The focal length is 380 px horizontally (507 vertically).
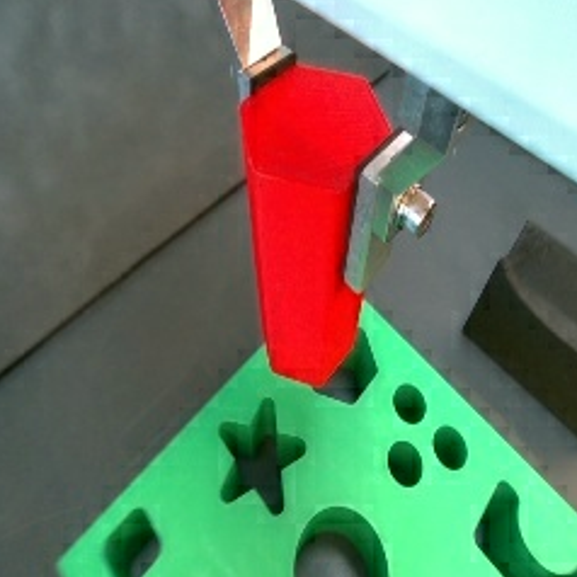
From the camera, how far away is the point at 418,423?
25.1 centimetres

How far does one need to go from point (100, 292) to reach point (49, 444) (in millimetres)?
109

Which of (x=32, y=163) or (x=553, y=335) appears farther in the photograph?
(x=32, y=163)

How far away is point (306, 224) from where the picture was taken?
4.73 inches

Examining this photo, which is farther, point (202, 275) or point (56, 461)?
point (202, 275)

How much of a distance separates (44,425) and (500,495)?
33.4 centimetres

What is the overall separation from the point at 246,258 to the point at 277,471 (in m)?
0.16

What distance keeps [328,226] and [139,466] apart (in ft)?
0.77

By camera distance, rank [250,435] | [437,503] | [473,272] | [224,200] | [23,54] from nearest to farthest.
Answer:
1. [437,503]
2. [250,435]
3. [23,54]
4. [473,272]
5. [224,200]

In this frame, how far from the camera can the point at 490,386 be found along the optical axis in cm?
32.0

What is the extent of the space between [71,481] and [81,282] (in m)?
0.13

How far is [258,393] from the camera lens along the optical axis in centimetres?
25.8

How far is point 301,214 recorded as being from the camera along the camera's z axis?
0.12 m

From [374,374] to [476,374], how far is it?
11.2 centimetres

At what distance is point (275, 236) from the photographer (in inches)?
5.03

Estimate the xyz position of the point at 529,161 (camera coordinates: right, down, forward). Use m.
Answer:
(0.299, -0.118, 0.468)

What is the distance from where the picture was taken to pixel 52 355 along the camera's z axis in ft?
1.06

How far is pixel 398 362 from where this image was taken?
27.2cm

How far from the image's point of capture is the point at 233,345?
1.090 feet

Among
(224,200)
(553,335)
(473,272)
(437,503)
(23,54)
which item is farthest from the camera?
(224,200)

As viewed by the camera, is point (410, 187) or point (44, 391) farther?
point (44, 391)

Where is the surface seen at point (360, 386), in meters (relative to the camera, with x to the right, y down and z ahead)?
(0.059, 0.060, 0.310)

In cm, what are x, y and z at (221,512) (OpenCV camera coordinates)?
(-3.9, 9.9, 22.2)
